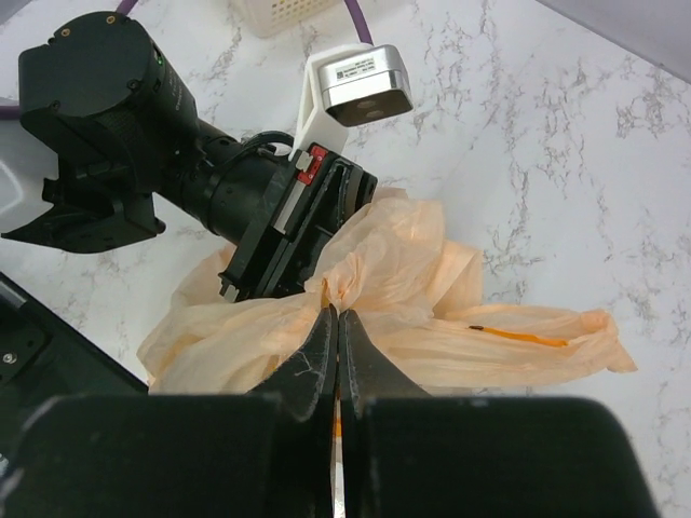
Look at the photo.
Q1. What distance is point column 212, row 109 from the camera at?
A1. Roughly 20.4 inches.

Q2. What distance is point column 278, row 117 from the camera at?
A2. Roughly 20.5 inches.

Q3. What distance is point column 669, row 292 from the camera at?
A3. Roughly 18.9 inches.

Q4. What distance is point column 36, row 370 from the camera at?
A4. Roughly 16.4 inches.

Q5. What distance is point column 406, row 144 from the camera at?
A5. Roughly 20.4 inches.

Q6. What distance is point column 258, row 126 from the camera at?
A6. Roughly 20.3 inches.

